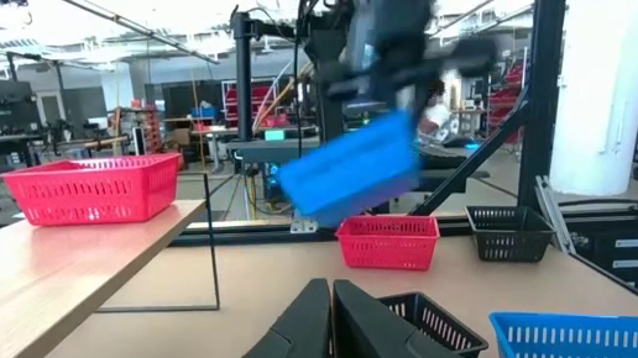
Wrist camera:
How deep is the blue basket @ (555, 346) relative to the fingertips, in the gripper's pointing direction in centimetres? 21.5cm more.
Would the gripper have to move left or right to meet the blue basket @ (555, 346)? Confirmed: right.
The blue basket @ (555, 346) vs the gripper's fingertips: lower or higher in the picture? In the picture, the blue basket @ (555, 346) appears lower than the gripper's fingertips.
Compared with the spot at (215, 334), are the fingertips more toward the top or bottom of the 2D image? The fingertips are closer to the top edge than the spot at (215, 334).
